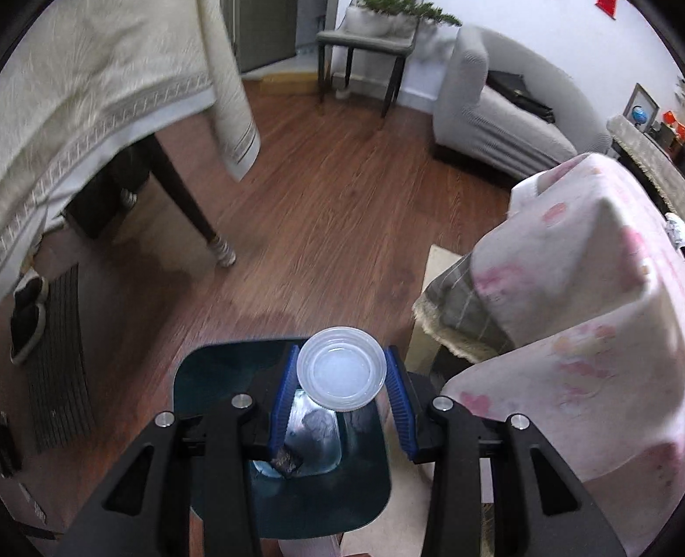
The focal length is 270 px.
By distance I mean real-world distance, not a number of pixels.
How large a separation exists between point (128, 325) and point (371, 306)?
62.8 centimetres

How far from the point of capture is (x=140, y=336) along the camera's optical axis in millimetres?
513

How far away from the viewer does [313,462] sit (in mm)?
416

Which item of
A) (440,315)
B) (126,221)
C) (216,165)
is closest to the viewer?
(440,315)

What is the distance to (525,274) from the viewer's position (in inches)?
7.87

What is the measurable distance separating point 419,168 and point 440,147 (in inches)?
10.69

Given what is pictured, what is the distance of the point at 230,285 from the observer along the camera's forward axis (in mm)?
616

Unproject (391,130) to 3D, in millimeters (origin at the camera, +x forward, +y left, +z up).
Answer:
(1101, -225, 688)

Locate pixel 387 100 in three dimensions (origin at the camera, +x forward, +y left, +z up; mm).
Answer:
(982, -197, 780)

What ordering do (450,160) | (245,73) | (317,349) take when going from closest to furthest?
(317,349) < (450,160) < (245,73)

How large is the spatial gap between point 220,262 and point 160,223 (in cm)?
31.2

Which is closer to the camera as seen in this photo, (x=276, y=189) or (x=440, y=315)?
(x=440, y=315)

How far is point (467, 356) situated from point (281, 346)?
235mm

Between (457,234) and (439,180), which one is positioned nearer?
(457,234)

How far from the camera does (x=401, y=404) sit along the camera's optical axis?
0.270 feet

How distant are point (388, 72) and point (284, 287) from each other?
139.1 centimetres

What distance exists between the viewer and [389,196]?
83.5cm

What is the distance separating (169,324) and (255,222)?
365 mm

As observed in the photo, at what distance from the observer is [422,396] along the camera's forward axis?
8.1 centimetres

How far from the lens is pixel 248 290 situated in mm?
614

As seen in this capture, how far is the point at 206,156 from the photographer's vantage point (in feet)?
2.924

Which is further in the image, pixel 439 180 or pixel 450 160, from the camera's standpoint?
pixel 450 160

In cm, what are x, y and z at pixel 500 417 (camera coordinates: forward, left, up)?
(16.2, -12.3, -10.7)
